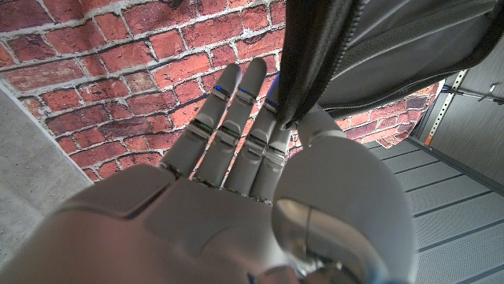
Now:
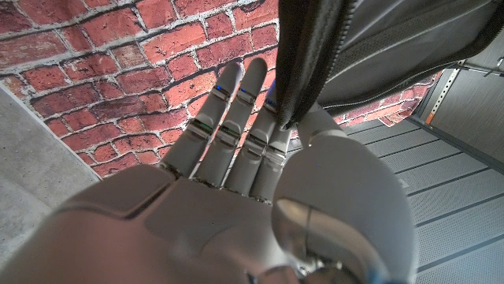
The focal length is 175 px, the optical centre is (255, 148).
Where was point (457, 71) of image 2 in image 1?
[451, 95]
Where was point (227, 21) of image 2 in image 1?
[231, 52]
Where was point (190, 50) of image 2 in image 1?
[196, 77]
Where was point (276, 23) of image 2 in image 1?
[275, 53]
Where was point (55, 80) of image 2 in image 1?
[70, 101]
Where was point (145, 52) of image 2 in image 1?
[154, 78]
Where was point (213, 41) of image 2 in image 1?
[217, 69]
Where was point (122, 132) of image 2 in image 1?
[127, 150]
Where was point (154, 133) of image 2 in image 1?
[158, 152]
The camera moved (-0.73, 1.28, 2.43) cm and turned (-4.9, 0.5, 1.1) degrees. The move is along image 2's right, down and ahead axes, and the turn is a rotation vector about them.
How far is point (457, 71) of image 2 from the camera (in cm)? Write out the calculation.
In image 1: (451, 95)
Lens distortion: small, but non-square pixels can throw off triangulation
Estimated depth ≈ 157.4 cm
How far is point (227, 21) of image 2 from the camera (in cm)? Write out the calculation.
In image 1: (231, 52)
Lens distortion: small, but non-square pixels can throw off triangulation
Estimated depth ≈ 54.5 cm
